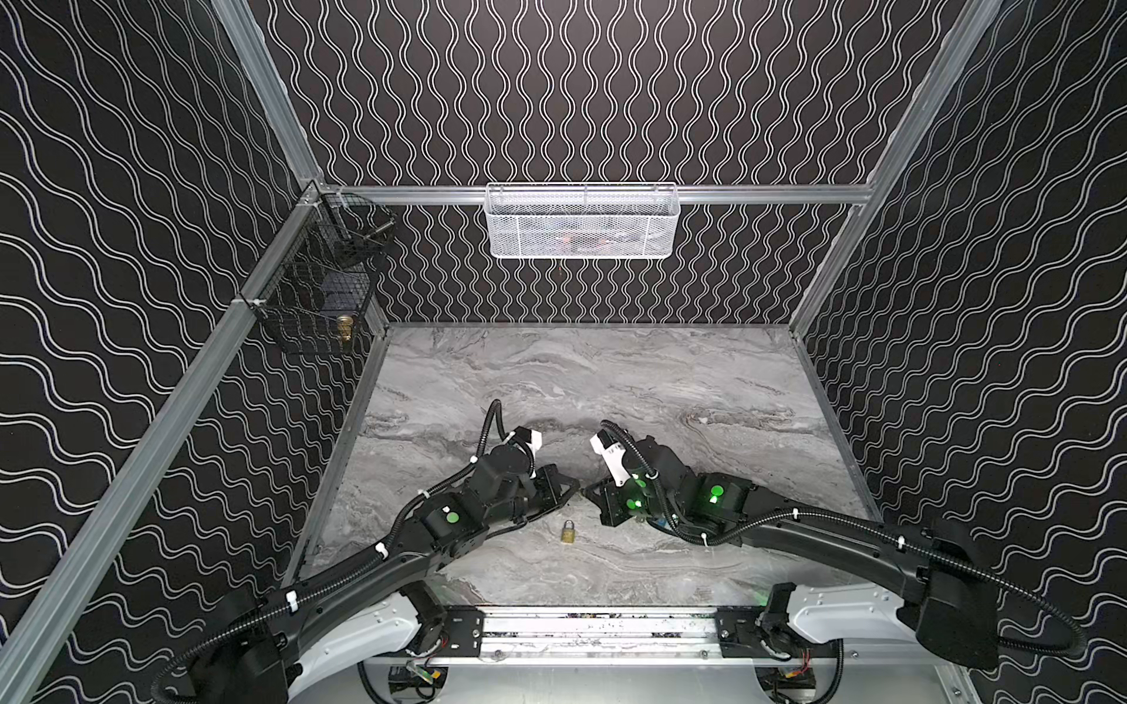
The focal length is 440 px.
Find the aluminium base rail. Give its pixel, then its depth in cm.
(543, 637), 76.8 cm
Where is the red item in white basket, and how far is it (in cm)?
(568, 238), 97.3 cm
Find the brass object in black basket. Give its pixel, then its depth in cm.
(344, 321), 82.4 cm
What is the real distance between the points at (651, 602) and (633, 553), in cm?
8.9
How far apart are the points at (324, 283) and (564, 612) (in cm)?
80.9
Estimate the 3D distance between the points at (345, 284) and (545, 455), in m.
0.560
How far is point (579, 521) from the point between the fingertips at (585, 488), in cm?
15.2
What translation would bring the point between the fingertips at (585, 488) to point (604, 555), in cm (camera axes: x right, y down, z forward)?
4.1, 14.9, 8.0
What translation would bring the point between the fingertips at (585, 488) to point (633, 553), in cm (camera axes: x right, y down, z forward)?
9.5, 14.7, 8.3
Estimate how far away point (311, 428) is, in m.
0.935
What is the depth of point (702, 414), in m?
1.041
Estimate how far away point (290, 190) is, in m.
0.878
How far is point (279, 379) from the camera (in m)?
0.838
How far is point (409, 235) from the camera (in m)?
1.051
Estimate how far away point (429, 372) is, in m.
1.132
